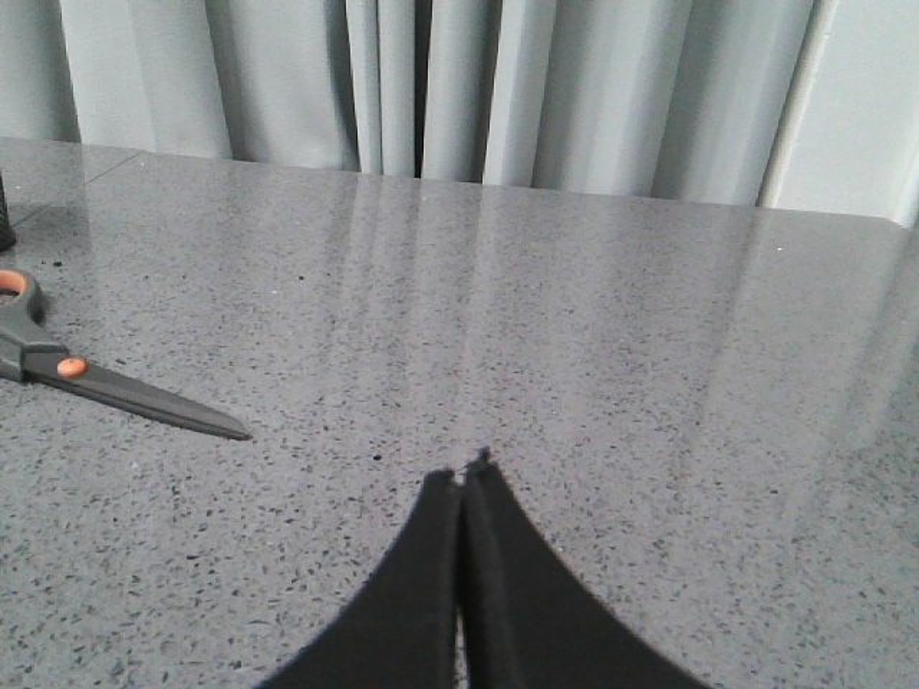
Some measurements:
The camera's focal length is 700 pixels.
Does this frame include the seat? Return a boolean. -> False
Can the camera see the scissors right now? Return a boolean. -> True
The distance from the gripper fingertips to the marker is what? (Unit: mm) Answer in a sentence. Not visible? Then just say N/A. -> N/A
